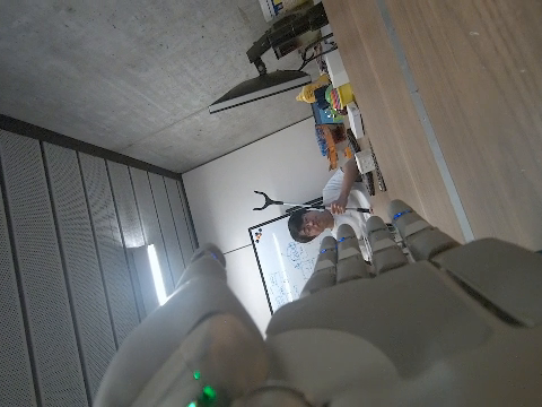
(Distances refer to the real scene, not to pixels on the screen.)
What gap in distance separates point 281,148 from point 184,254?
1286 mm

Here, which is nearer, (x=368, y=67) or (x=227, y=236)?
(x=368, y=67)

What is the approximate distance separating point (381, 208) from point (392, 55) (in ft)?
2.47

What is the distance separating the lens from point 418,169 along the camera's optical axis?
308mm

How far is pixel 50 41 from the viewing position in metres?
1.09

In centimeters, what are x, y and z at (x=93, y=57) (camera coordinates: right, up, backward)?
(-80.2, 60.4, -120.3)

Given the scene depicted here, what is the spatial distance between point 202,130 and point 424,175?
6.430 ft

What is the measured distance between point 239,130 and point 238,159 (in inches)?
14.33

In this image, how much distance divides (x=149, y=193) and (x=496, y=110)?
232.7cm

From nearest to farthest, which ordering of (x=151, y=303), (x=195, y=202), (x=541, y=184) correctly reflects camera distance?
(x=541, y=184) < (x=151, y=303) < (x=195, y=202)

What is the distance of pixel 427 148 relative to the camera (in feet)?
0.87

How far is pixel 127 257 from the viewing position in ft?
5.74

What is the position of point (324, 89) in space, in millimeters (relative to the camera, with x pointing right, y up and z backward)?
(250, 479, -1171)

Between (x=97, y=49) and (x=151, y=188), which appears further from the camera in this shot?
(x=151, y=188)

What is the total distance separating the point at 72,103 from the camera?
141.5 cm

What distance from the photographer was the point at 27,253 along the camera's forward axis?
123.7 cm

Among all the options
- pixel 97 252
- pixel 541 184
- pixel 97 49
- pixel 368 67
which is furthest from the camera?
pixel 97 252

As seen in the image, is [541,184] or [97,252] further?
[97,252]

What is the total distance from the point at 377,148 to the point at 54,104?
165.8cm

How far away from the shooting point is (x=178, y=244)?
2286 mm

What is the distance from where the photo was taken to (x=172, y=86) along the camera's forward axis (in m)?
1.51

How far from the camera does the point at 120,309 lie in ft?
5.14

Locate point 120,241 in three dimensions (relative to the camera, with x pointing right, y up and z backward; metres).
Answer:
(-1.019, -0.241, -1.739)
